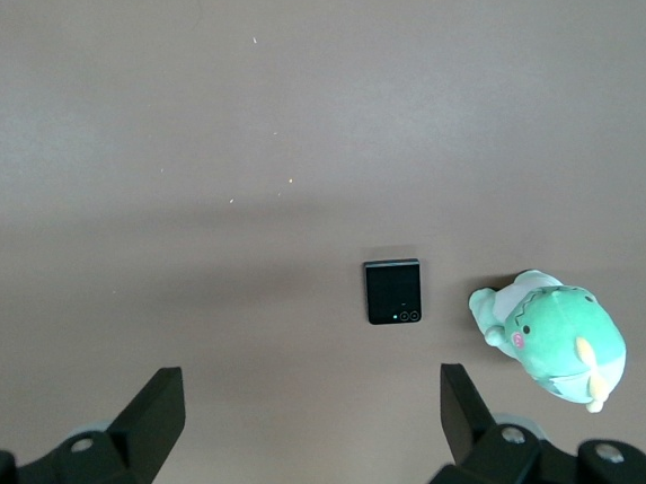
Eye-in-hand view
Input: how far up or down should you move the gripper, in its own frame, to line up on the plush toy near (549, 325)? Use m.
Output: 0.073 metres down
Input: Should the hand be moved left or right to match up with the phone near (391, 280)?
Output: right
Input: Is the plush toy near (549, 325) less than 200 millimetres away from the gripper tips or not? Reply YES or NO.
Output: NO
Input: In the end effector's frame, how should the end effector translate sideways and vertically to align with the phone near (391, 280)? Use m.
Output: 0.080 metres right, 0.071 metres down
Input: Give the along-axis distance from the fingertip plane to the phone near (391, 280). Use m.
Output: 0.397 metres
